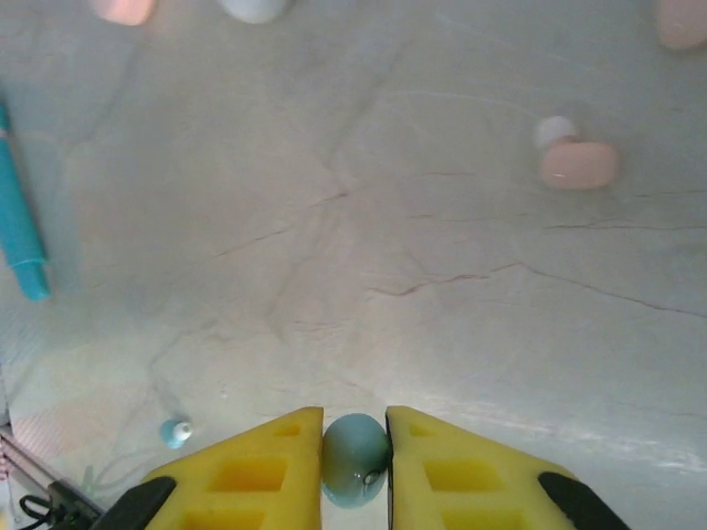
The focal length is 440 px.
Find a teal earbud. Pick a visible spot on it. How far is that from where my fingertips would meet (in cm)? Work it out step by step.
Where the fingertips would meet: at (355, 430), depth ≈ 9.3 cm
Teal earbud: at (356, 455), depth ≈ 8.1 cm
Ahead = object depth - fingertip depth = 8.1 - 9.3 = -1.2 cm
Right of the fingertips ≈ 0.0 cm
Down from the fingertips ≈ 0.0 cm
Distance = sqrt(ahead^2 + right^2 + down^2) = sqrt((-1.2)^2 + 0.0^2 + 0.0^2) = 1.2 cm
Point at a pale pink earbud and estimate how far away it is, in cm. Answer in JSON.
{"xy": [577, 165], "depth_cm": 13.1}
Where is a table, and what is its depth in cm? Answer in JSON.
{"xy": [365, 220], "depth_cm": 19.5}
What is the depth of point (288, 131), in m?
0.215
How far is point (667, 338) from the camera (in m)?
0.132
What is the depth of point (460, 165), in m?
0.165
